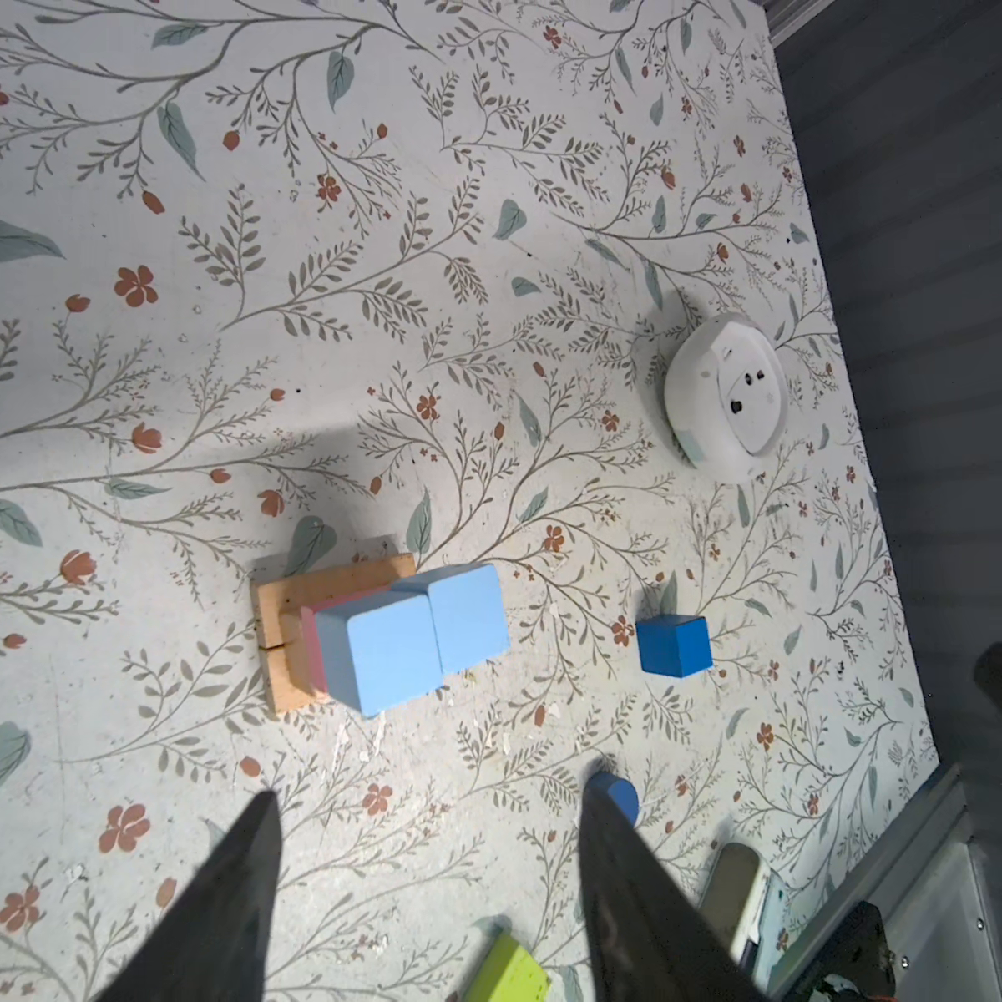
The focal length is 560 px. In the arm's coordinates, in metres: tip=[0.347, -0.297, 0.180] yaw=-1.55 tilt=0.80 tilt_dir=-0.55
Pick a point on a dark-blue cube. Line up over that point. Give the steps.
Dark-blue cube: at (675, 641)
Going straight down, the gripper lands at: (228, 699)
Error right in the image ≈ 0.250 m
Error up in the image ≈ 0.017 m
Image right, in the arm's axes = (cos(yaw), sin(yaw)) = (cos(-1.55), sin(-1.55)) = (0.021, -1.000)
Image up, in the arm's axes = (-sin(yaw), cos(yaw)) = (1.000, 0.021)
Move = error right · image right + error up · image up = 0.250 · (0.021, -1.000) + 0.017 · (1.000, 0.021) = (0.022, -0.250) m
New position = tip + move = (0.347, -0.297) + (0.022, -0.250) = (0.369, -0.547) m
Distance to move = √(0.022² + (-0.250)²) = 0.251 m
Lined up to begin with (within 0.02 m)? 0.251 ≥ 0.02, so no
